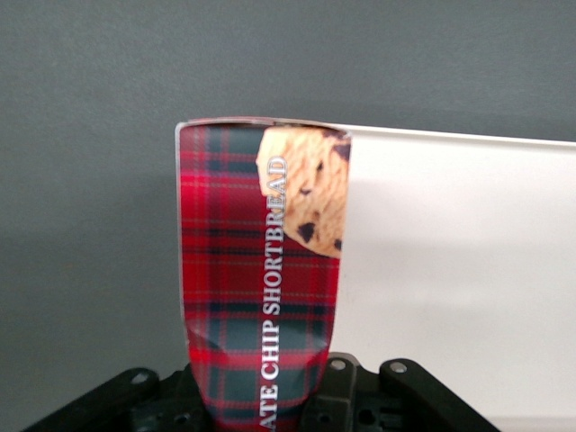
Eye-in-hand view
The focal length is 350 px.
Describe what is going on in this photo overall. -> A tartan-patterned package with a picture of a chocolate chip biscuit on it stands between the black jaws of a gripper. Beside it is a large plain white surface, and the background is plain grey.
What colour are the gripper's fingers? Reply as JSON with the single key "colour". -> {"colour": "black"}
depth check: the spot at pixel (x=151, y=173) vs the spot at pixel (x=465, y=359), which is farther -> The spot at pixel (x=465, y=359)
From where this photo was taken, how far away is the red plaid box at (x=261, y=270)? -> 7.7 cm
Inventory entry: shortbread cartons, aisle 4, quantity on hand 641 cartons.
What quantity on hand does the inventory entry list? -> The entry lists 641 cartons on hand.
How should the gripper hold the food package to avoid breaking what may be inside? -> Gently, without squeezing hard.
